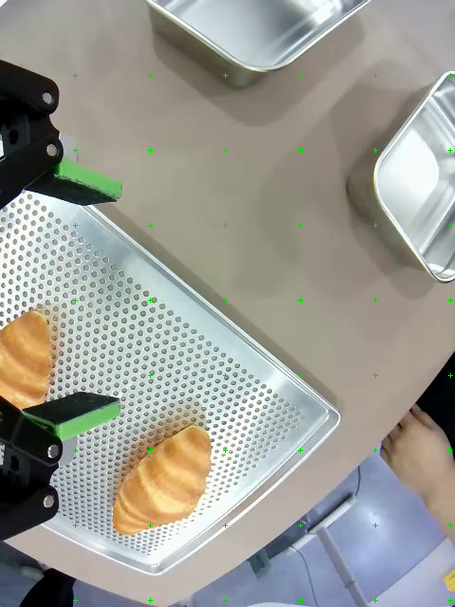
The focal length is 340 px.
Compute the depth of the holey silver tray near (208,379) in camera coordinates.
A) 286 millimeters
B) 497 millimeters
A
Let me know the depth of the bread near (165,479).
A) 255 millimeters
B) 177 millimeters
A
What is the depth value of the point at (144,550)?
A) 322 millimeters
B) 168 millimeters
A
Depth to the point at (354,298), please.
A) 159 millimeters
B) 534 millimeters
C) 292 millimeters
C
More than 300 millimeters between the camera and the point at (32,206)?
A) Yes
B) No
B
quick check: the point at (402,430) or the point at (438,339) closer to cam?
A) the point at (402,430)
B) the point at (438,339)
B
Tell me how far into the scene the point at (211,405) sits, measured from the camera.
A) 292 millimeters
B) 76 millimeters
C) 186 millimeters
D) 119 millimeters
A
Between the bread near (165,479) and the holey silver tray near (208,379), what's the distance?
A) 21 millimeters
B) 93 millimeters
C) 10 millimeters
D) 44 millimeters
B
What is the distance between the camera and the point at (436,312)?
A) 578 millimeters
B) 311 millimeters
B
